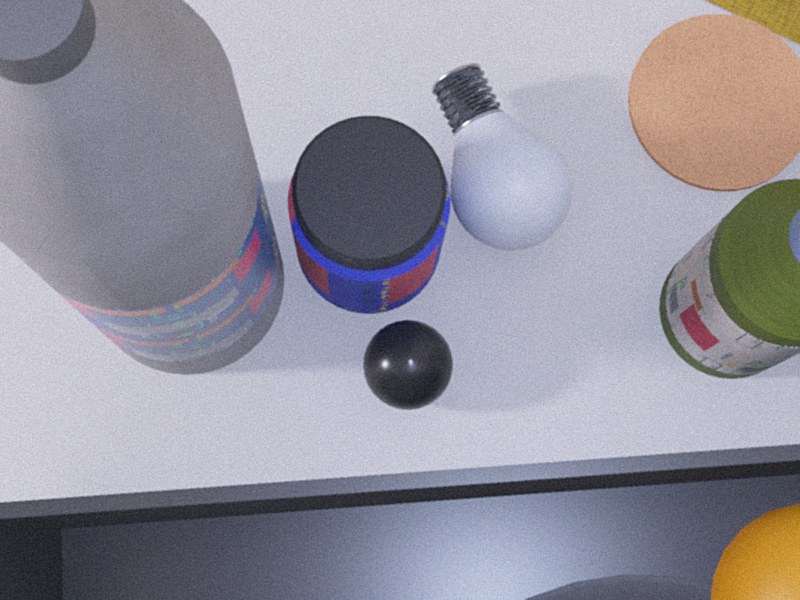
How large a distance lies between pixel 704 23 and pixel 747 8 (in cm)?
78.2

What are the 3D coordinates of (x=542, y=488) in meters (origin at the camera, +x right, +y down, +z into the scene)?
(0.059, 0.078, 0.555)

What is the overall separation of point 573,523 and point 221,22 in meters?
0.287

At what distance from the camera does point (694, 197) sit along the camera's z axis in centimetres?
63.2

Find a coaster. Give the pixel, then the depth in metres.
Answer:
[717,102], 0.637 metres

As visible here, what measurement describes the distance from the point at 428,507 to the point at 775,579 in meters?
0.176

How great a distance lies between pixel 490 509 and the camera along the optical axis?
59.8 cm

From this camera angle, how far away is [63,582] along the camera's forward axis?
587 millimetres

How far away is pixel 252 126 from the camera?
24.92 inches

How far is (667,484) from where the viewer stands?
602 millimetres

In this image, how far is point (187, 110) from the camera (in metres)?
0.369

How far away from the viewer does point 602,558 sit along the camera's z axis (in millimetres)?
595

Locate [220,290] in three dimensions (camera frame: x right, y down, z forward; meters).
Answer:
(-0.064, -0.003, 0.480)

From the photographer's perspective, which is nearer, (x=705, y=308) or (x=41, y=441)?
(x=705, y=308)

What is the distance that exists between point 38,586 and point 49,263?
0.200 meters

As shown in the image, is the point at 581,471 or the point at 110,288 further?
the point at 581,471

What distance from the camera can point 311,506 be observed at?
0.559 meters

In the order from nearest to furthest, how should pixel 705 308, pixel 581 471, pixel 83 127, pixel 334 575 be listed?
pixel 83 127
pixel 581 471
pixel 705 308
pixel 334 575

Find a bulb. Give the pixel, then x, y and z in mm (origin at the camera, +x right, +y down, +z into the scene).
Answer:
(500,167), at (43, -57, 576)
